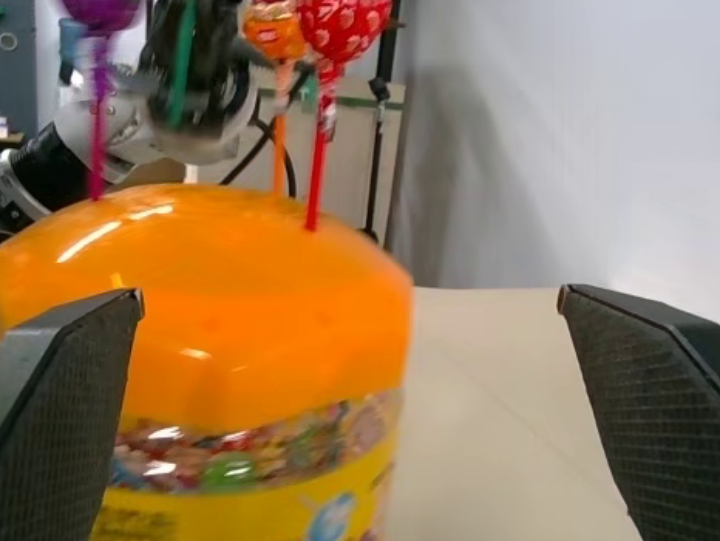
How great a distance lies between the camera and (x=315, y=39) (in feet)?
0.601

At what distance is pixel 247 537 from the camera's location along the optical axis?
16.4cm

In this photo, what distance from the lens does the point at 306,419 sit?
6.36 inches

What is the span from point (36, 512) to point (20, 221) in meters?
0.371

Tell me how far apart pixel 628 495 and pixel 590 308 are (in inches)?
1.07

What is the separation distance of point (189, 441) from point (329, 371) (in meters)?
0.040

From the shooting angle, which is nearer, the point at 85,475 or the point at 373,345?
the point at 85,475

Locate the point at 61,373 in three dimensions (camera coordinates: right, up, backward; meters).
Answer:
(-0.035, -0.012, -0.070)

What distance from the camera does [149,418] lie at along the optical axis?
0.496ft

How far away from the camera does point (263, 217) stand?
0.618 feet

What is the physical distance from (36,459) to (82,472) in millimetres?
13

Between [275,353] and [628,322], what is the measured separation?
0.301ft

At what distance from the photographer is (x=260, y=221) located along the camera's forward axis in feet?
0.607

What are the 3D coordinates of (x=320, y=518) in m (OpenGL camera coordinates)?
(-0.011, -0.071, -0.174)

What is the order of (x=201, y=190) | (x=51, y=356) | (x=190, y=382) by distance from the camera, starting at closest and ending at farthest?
(x=51, y=356) < (x=190, y=382) < (x=201, y=190)

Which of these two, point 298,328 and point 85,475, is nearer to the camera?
point 85,475

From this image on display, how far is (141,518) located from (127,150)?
252mm

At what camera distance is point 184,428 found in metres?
0.152

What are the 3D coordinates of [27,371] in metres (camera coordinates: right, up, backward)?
(-0.037, -0.011, -0.066)

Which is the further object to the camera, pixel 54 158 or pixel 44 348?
pixel 54 158

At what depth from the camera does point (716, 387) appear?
68 mm

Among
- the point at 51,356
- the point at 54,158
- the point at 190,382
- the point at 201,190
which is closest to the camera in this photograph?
the point at 51,356

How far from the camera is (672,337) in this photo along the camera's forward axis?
7.5 cm
